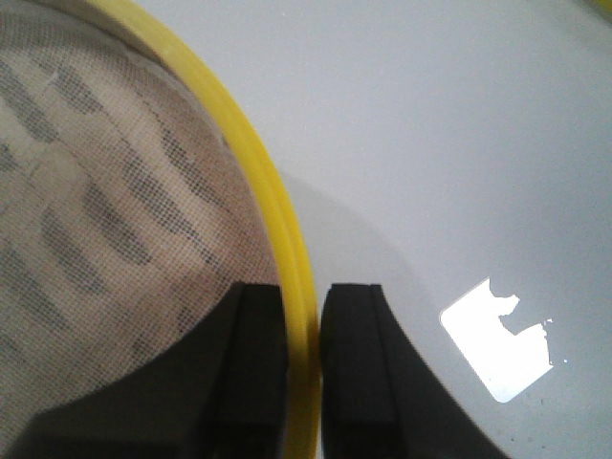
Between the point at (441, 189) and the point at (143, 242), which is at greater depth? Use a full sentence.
Of the two, the point at (441, 189) and the point at (143, 242), the farther is the point at (441, 189).
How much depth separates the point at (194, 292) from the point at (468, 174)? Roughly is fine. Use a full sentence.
The point at (468, 174) is farther from the camera than the point at (194, 292) by 4 inches.
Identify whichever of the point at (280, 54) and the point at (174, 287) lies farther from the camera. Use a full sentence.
Of the pair the point at (280, 54) and the point at (174, 287), the one farther out is the point at (280, 54).
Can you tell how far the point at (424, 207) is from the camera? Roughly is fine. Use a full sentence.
From the lens, the point at (424, 207) is about 10 inches away.
